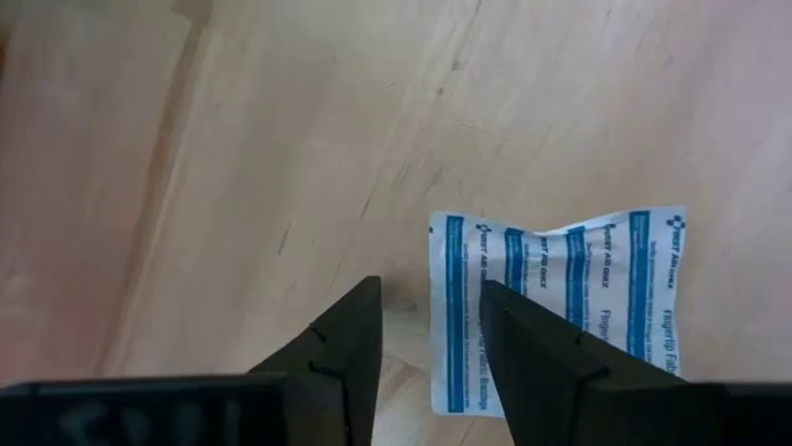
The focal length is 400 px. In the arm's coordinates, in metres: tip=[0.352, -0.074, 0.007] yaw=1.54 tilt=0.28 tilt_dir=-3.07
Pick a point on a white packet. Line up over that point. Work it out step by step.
White packet: at (595, 268)
Spot straight below the gripper: (436, 296)
Gap right in the image: about 0.041 m
Gap up in the image: about 0.008 m
Image right, in the arm's axes = (cos(yaw), sin(yaw)) = (cos(1.54), sin(1.54)) = (0.031, 1.000)
Image up, in the arm's axes = (-sin(yaw), cos(yaw)) = (-1.000, 0.031)
Move = gap right * image right + gap up * image up = 0.041 * (0.031, 1.000) + 0.008 * (-1.000, 0.031) = (-0.007, 0.041) m
New position = tip + move = (0.352, -0.074) + (-0.007, 0.041) = (0.345, -0.033) m
Length of the move = sqrt((-0.007)^2 + 0.041^2) = 0.042 m
Lined up already (within 0.02 m)? 0.042 >= 0.02, so no
